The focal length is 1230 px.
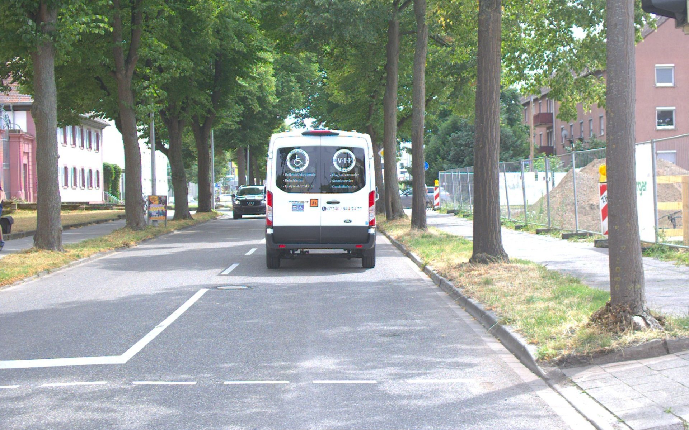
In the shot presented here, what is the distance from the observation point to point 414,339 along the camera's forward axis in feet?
40.5

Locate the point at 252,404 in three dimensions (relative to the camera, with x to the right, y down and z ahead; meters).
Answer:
(-0.64, 1.39, 8.85)

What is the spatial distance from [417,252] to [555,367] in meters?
16.5

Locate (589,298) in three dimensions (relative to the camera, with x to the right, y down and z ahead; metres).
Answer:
(2.82, 1.00, 14.00)

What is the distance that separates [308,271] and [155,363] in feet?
37.5

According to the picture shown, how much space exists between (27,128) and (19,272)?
191 feet

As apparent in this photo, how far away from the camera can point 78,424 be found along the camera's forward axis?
801 centimetres

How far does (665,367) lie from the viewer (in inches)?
373

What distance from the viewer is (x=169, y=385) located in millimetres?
9621

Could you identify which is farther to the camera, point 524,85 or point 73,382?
point 524,85

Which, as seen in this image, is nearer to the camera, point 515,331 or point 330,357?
point 330,357

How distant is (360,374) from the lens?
32.9 ft

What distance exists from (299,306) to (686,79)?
67.3m

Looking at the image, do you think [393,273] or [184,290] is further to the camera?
[393,273]

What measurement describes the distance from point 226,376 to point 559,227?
905 inches

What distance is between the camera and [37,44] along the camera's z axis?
2619 cm

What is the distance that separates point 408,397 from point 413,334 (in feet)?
12.4

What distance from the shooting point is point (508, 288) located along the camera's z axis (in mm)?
15755

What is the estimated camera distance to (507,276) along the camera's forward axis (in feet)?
57.6

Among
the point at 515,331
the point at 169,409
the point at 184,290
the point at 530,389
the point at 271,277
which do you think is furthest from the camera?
the point at 271,277

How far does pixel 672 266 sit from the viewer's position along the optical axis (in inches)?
738

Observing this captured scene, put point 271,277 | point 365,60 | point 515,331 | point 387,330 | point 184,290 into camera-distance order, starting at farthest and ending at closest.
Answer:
point 365,60 > point 271,277 > point 184,290 > point 387,330 > point 515,331

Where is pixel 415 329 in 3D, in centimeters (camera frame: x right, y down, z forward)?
(79, 129, 1335)
